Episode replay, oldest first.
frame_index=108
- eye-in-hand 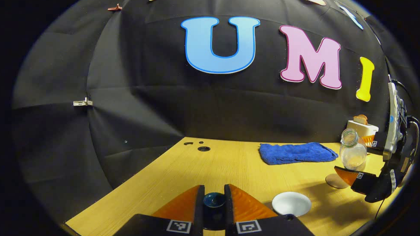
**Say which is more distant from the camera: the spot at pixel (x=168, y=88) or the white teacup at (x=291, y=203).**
spot at pixel (x=168, y=88)

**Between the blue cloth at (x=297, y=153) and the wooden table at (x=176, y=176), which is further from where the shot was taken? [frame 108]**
blue cloth

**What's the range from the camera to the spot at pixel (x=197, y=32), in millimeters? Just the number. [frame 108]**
483

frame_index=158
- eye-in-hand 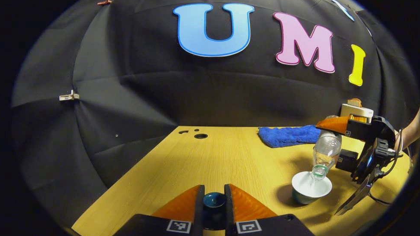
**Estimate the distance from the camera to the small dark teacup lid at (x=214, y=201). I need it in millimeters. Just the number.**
96

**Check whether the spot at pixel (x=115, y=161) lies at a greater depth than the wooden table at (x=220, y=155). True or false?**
True

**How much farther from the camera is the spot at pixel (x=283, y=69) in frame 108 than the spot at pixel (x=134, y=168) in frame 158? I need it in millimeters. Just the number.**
177

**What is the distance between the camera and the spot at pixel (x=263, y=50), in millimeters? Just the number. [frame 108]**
472

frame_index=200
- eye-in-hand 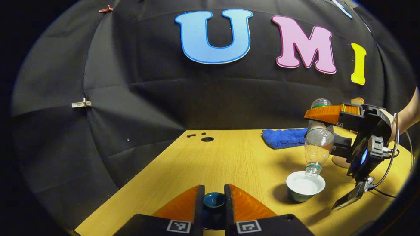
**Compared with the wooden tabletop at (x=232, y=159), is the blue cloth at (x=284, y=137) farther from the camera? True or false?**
True

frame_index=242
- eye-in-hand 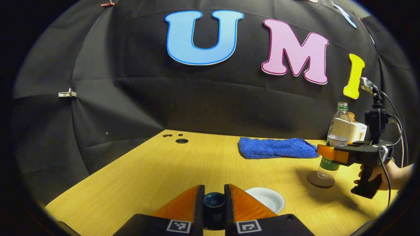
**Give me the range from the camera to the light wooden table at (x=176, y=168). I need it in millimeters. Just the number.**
358

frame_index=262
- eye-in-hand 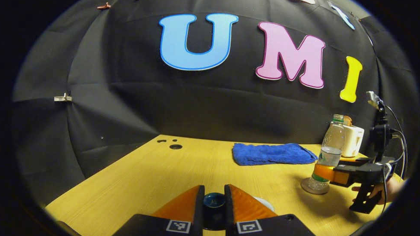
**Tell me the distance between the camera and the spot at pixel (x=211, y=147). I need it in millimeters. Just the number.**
574

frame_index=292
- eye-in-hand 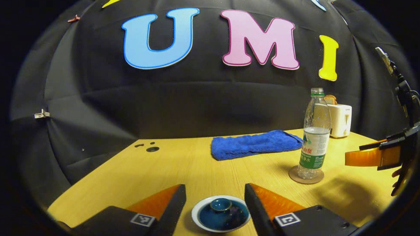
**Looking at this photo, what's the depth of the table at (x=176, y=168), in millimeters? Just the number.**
357

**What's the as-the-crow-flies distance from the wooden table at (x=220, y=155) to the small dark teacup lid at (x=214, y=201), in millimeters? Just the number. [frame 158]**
306

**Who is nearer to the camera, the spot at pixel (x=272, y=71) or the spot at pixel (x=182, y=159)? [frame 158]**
spot at pixel (x=182, y=159)

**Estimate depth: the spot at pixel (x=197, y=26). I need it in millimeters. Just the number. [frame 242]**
454

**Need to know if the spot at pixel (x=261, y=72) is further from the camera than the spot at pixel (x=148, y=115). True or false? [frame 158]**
False

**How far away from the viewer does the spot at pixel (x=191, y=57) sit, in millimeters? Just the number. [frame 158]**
500

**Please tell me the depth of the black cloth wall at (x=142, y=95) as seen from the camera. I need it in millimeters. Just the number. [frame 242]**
595

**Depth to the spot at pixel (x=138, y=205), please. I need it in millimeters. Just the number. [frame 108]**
214

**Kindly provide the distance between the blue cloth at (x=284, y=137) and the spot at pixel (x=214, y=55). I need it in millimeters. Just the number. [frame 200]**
460

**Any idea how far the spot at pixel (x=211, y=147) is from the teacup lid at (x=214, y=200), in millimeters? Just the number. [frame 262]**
480

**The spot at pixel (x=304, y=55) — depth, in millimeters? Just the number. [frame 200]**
448

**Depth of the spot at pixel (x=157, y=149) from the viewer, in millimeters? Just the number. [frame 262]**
518

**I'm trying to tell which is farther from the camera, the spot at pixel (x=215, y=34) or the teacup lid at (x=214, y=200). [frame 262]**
spot at pixel (x=215, y=34)

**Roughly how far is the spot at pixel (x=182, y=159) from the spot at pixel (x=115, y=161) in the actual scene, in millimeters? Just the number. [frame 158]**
420

